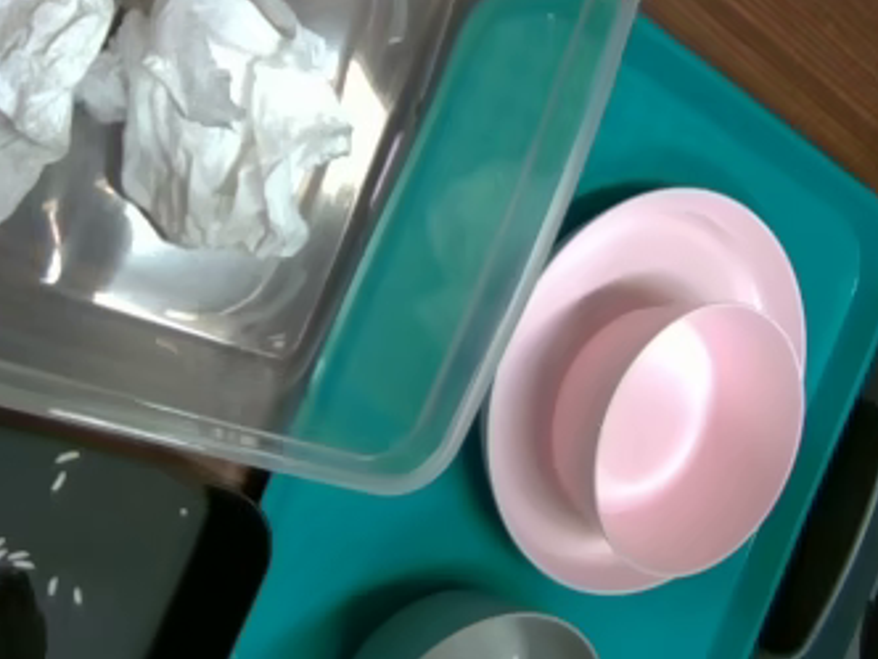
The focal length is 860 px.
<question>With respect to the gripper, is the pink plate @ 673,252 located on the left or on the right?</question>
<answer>Right.</answer>
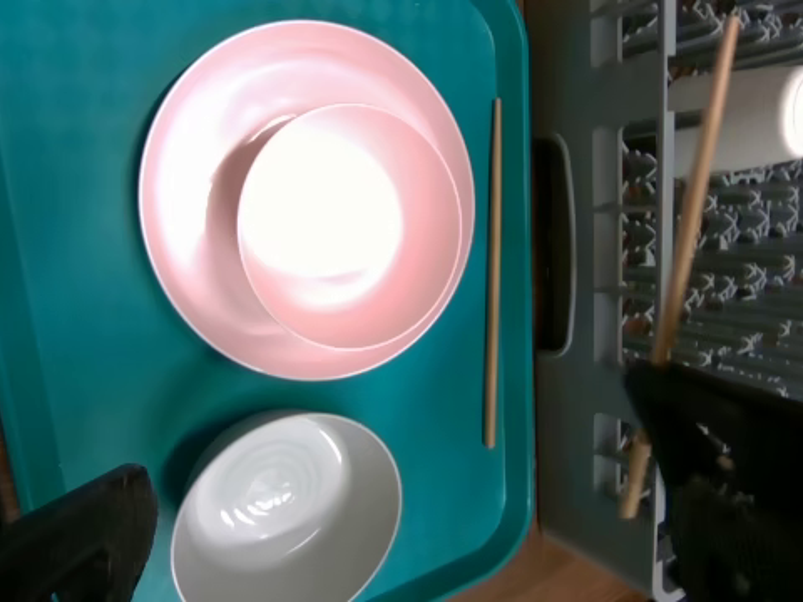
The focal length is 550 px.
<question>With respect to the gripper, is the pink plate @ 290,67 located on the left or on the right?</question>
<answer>Left.</answer>
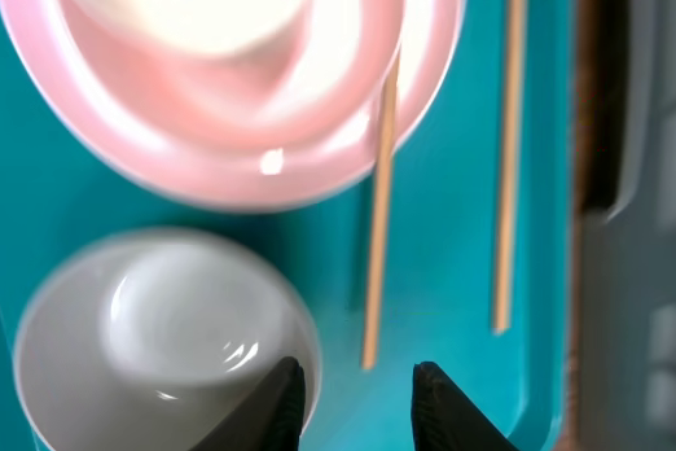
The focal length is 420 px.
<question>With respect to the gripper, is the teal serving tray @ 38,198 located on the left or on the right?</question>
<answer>Left.</answer>
